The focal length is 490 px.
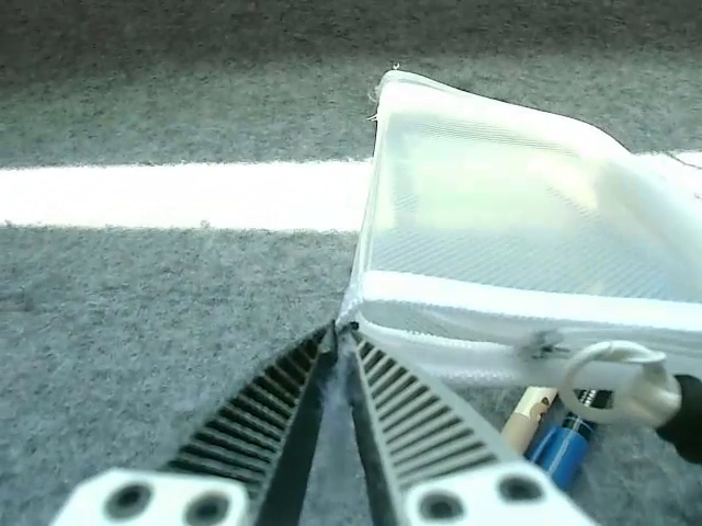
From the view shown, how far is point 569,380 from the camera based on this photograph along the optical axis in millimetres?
124

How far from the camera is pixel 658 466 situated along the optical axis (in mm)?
201

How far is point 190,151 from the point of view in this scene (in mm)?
300

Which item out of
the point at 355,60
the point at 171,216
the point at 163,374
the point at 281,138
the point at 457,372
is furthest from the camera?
the point at 355,60

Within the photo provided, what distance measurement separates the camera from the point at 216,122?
320 millimetres

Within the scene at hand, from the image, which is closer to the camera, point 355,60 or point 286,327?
point 286,327

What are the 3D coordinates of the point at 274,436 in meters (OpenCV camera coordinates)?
(-0.014, 0.033, 0.092)

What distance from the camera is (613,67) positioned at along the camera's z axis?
1.268ft

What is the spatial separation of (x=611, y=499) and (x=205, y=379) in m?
0.170

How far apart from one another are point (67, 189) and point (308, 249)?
0.457 ft

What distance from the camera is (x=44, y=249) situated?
0.816 feet

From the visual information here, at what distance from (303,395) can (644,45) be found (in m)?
0.446

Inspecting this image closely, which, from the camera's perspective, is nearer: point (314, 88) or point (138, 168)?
point (138, 168)

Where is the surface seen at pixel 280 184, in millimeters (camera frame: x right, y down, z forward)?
(-41, -44, 287)

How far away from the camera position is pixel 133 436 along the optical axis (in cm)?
19.6

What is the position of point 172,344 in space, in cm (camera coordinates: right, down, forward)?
(-7.9, 3.8, 22.1)

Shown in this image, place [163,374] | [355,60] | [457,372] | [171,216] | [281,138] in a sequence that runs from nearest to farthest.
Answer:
[457,372], [163,374], [171,216], [281,138], [355,60]

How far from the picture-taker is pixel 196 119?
0.319 metres

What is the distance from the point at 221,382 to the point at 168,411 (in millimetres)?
23

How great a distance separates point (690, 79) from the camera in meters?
0.382

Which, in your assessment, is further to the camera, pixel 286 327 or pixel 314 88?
pixel 314 88

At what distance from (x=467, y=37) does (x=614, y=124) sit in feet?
0.451

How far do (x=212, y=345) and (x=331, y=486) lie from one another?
0.079 m
